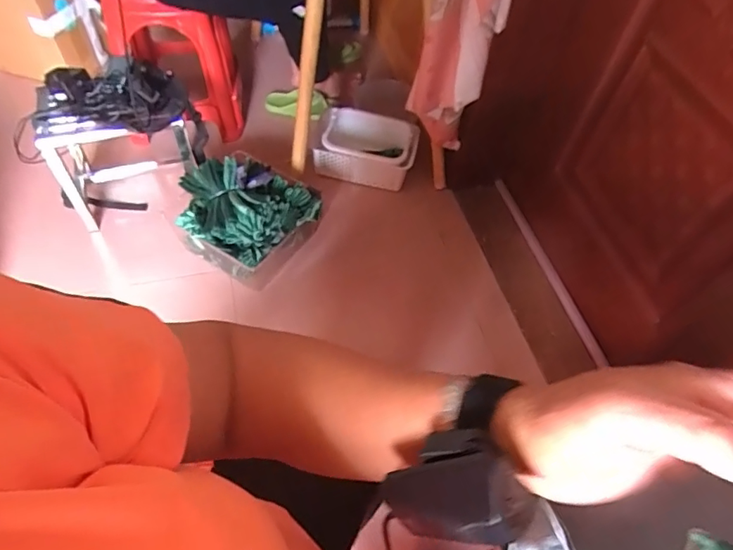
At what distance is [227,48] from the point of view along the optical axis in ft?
6.28

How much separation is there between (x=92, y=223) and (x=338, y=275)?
68.9 centimetres

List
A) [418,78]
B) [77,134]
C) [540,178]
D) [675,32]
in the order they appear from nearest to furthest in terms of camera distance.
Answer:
[675,32] → [77,134] → [418,78] → [540,178]

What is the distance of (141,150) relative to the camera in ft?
4.90

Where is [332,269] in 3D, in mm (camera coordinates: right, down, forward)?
(-104, -16, 1514)

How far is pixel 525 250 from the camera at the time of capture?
5.108 feet

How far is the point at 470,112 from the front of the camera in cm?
136.2

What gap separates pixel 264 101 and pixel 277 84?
0.359 ft

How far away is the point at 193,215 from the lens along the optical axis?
1.19m

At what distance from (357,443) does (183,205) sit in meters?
1.14

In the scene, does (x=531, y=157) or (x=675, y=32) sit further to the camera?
(x=531, y=157)

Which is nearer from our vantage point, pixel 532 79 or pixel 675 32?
pixel 675 32

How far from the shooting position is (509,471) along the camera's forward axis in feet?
0.68

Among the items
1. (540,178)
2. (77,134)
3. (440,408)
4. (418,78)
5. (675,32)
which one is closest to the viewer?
(440,408)

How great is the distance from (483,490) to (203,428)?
0.641 ft

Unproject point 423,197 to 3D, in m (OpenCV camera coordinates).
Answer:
(0.182, -0.246, 1.570)

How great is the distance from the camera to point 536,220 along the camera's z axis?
1515 mm

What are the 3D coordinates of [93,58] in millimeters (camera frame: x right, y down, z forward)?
(-878, -696, 1597)

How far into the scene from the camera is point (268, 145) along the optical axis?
1.58 metres

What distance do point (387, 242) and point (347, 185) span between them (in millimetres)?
219

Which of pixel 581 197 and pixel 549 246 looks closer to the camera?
pixel 581 197

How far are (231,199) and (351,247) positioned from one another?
445 mm

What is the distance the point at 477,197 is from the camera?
1.55 m
